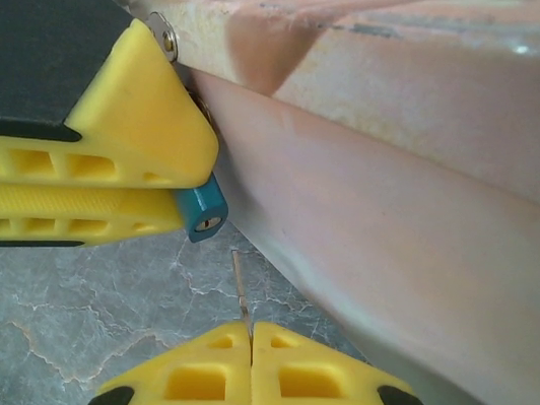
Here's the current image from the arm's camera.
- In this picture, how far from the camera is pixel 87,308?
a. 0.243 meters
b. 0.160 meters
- a.
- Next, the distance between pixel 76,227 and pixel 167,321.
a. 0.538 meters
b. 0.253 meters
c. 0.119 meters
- c.
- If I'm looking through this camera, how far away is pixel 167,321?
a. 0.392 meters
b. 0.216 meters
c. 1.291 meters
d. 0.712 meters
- b.
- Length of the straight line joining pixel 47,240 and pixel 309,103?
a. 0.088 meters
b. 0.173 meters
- a.
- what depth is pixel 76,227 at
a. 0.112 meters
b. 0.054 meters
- a.
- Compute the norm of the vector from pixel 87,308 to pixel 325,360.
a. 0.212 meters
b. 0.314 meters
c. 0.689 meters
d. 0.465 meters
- a.
